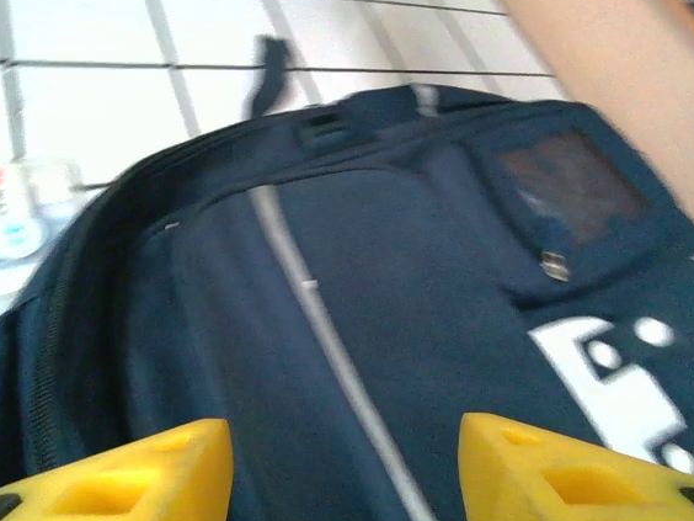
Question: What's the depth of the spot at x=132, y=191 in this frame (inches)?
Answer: 8.9

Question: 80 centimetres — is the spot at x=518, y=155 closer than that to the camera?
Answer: yes

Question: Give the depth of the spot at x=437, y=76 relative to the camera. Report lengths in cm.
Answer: 45.1

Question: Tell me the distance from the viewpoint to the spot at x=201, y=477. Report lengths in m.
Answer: 0.075

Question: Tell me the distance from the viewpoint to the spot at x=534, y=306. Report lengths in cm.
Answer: 27.4

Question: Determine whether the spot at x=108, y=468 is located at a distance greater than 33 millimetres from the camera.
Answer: yes

